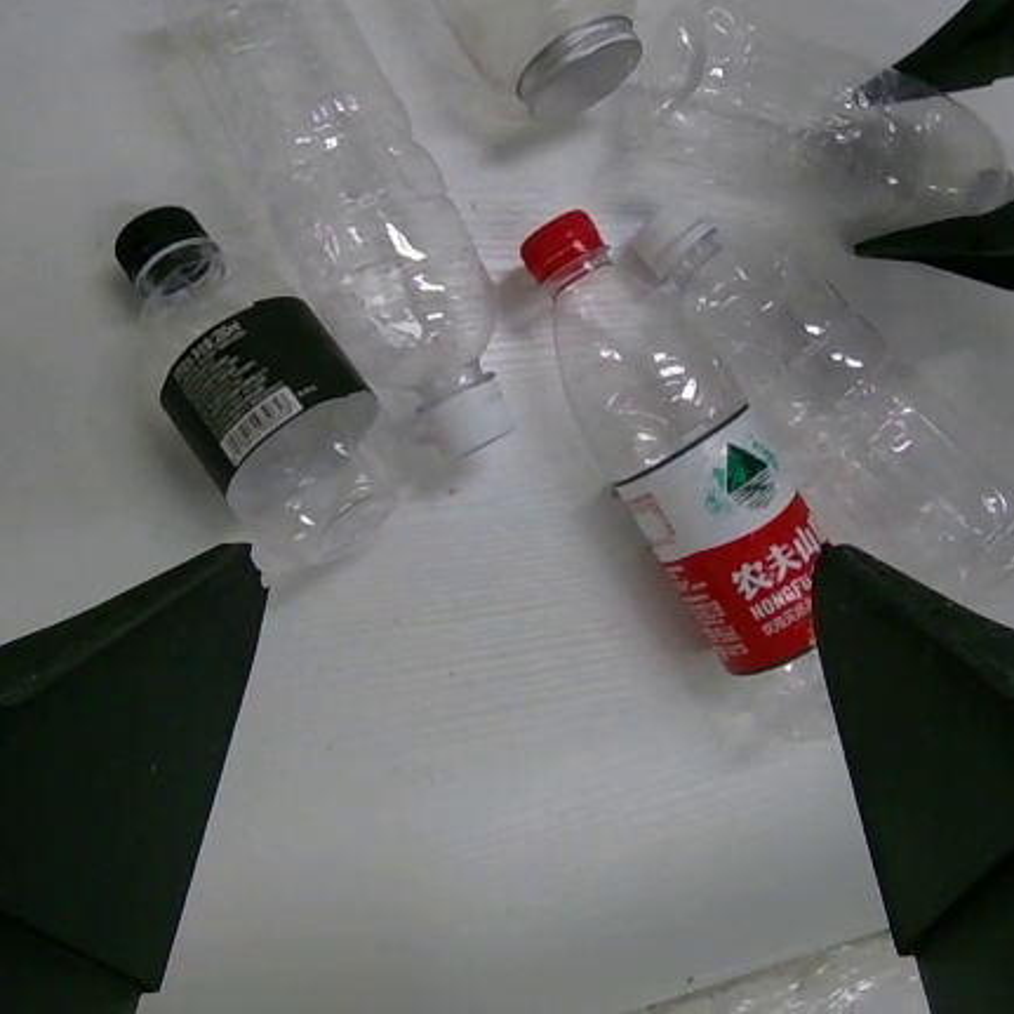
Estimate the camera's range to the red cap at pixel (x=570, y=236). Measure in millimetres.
358
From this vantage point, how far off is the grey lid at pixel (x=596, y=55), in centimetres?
36.0
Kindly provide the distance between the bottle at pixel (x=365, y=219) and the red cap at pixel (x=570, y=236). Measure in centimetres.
7.8
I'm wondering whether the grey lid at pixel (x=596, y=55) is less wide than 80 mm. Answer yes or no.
yes
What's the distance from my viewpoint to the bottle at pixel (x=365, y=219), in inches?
13.1
